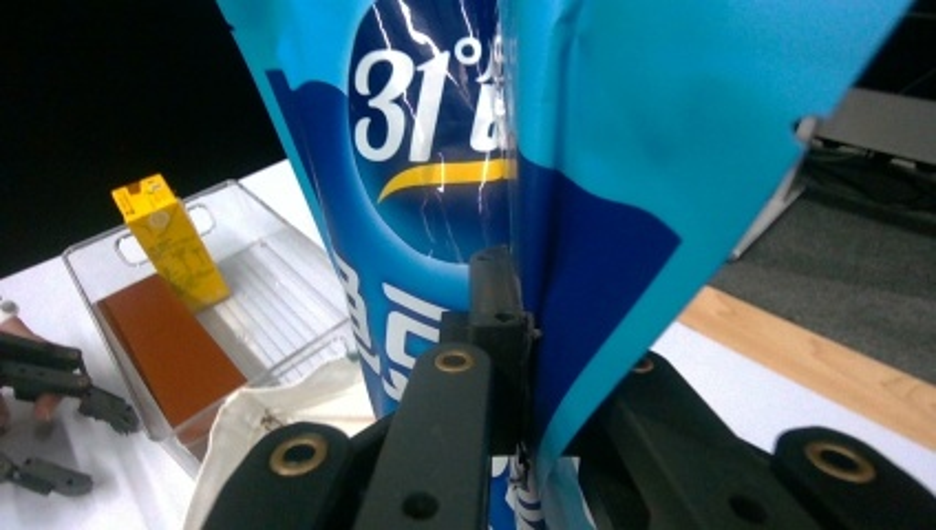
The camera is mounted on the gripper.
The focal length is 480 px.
[request] longest dimension the yellow carton
(in mm)
[reply] 118 mm, roughly.
